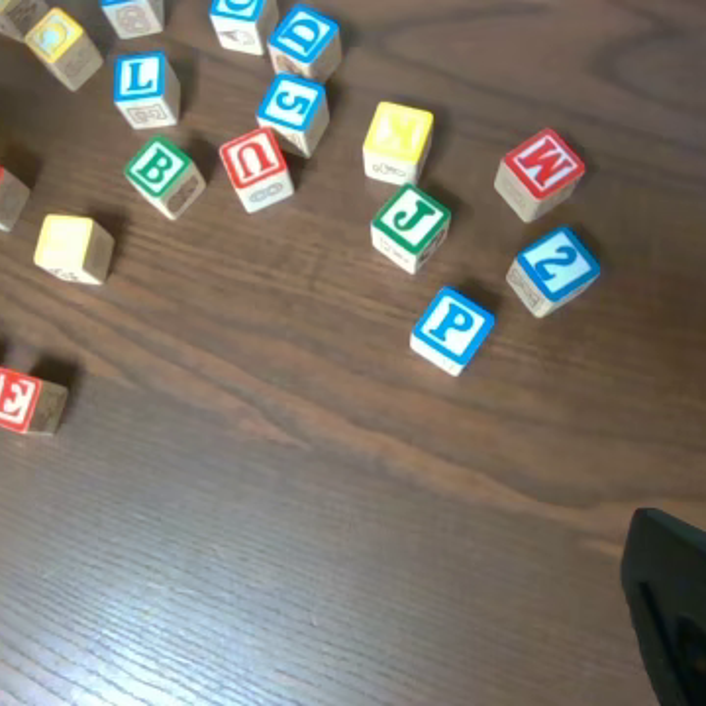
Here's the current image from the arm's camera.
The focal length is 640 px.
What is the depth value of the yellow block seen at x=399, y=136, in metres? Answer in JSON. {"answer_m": 0.333}
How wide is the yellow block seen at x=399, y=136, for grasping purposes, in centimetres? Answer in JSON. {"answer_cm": 3.0}
